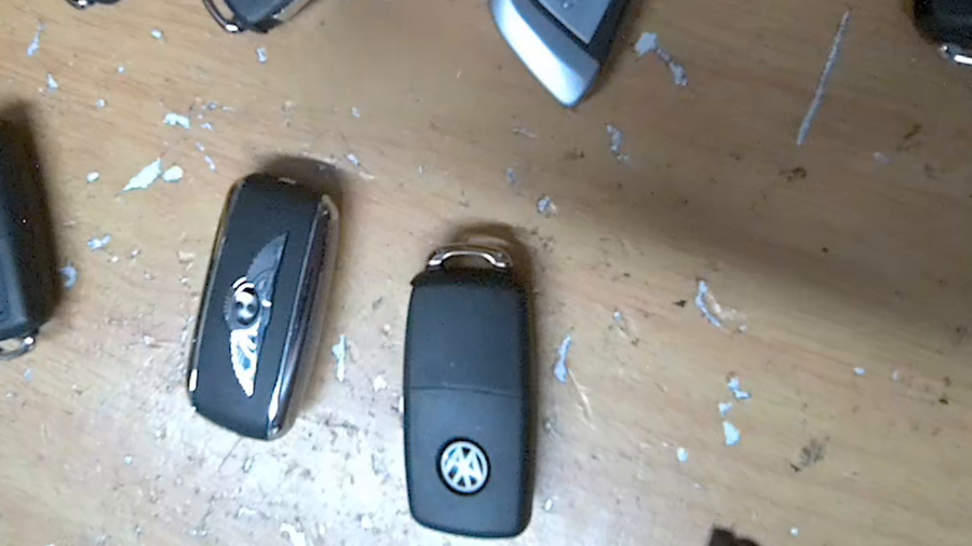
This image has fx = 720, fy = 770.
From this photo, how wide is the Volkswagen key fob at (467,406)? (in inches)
1.3 inches wide.
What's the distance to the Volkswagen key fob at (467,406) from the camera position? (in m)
Around 0.181 metres.
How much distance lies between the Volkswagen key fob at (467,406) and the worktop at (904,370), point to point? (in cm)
Somewhere around 10.4 centimetres.
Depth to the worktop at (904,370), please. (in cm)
17.2 centimetres, roughly.
